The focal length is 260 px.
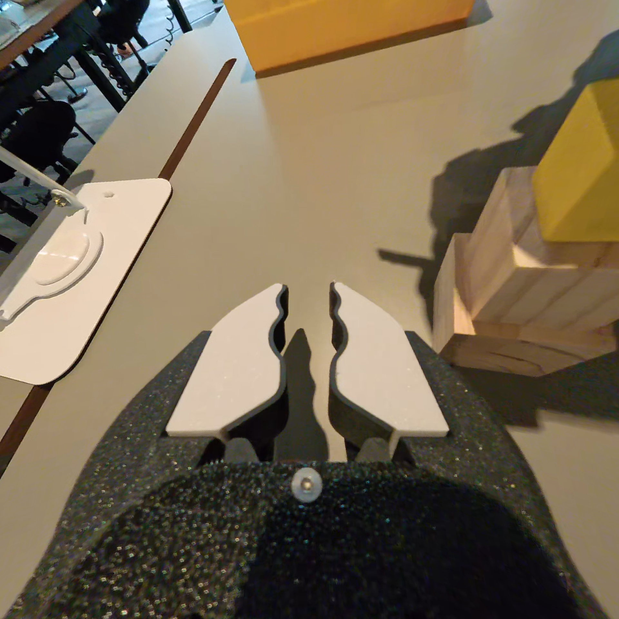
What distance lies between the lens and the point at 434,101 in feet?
0.802

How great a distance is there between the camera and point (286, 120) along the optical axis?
0.288 meters

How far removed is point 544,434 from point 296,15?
44.9 cm

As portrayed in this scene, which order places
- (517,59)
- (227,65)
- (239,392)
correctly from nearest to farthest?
(239,392) → (517,59) → (227,65)

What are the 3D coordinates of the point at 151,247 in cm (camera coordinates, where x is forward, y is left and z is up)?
(24.8, 15.1, 5.9)

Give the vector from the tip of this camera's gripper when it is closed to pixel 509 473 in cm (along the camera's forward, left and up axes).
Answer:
(-8.8, -4.3, -4.5)

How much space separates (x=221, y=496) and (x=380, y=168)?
0.247 m

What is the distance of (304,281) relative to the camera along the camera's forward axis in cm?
19.1

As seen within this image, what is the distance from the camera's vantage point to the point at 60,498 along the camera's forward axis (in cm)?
16.2

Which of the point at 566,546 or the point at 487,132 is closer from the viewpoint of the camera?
the point at 566,546

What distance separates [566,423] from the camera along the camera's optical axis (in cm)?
12.3

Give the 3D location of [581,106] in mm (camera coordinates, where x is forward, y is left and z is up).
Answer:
(61, -64, 47)

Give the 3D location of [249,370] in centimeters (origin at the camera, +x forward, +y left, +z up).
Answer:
(7.9, 1.8, -1.9)

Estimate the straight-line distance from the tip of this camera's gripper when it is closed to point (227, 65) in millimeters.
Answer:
446

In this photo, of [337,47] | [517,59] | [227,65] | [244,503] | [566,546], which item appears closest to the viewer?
[244,503]

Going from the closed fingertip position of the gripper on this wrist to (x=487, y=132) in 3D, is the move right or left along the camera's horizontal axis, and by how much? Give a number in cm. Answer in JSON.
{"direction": "right", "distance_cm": 14.6}

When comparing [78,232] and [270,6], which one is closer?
[78,232]

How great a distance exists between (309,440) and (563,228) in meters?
0.138

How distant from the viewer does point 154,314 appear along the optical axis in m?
0.211

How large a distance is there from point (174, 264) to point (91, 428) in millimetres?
136

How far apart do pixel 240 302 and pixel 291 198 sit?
0.107 m

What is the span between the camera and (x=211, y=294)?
0.677 feet

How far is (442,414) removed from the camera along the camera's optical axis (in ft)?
0.222

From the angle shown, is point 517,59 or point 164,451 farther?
point 517,59

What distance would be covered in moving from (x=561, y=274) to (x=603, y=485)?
11.0cm

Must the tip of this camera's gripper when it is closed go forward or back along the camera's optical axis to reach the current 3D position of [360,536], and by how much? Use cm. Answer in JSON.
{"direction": "back", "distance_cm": 10.0}

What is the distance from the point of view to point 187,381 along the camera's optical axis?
0.247 ft
